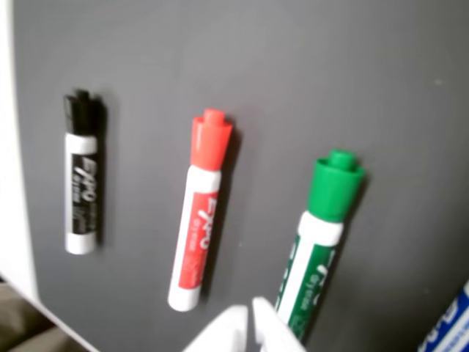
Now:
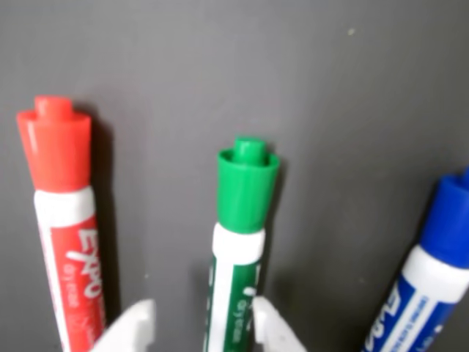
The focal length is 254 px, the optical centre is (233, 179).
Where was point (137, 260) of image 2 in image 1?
[237, 231]
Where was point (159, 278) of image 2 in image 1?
[249, 248]
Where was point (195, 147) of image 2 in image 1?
[297, 154]
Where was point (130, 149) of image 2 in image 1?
[250, 149]
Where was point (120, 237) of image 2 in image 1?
[229, 211]
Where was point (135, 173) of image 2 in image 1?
[250, 166]
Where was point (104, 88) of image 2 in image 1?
[244, 107]
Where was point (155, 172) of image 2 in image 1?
[264, 168]
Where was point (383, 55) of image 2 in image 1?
out of view
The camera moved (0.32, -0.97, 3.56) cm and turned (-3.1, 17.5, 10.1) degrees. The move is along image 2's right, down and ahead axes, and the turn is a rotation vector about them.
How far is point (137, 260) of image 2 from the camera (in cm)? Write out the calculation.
Match in image 1: (237, 231)
Lens distortion: small
With the camera's turn undone = (237, 231) rotated by (3.1, -17.5, -10.1) degrees = (166, 224)
Disparity in y = 224 - 260 = -36 px
Pixels from centre = 224 - 179 = 45 px
Depth = (focal length * move down - pixels from centre * move ahead) / disparity = (254 * (-0.97) - 45 * 3.56) / (-36) = (-246.38 - 160.2) / (-36) = -406.58 / (-36) = 11.3 cm
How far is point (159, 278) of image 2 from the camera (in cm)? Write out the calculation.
Match in image 1: (249, 248)
Lens distortion: small
With the camera's turn undone = (249, 248) rotated by (3.1, -17.5, -10.1) degrees = (182, 238)
Disparity in y = 238 - 278 = -40 px
Pixels from centre = 238 - 179 = 59 px
Depth = (focal length * move down - pixels from centre * move ahead) / disparity = (254 * (-0.97) - 59 * 3.56) / (-40) = (-246.38 - 210.04) / (-40) = -456.42 / (-40) = 11.4 cm
